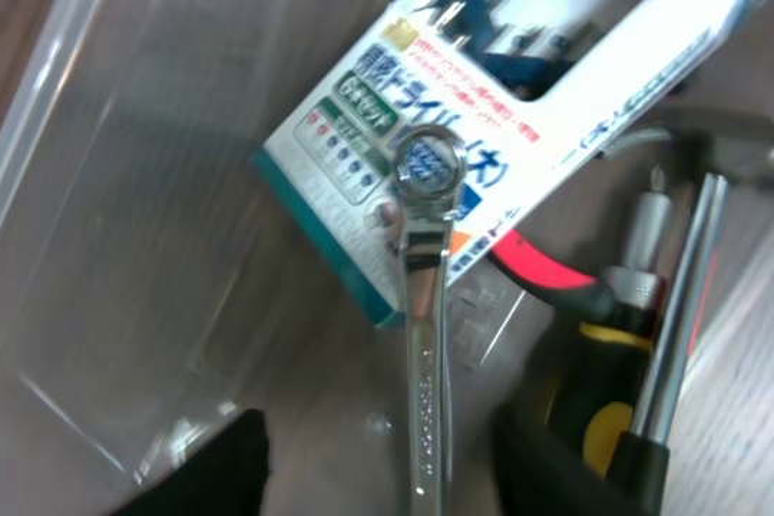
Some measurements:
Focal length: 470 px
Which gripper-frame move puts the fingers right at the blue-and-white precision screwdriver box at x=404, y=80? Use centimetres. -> right 0.6, up 5.8, forward 8.5
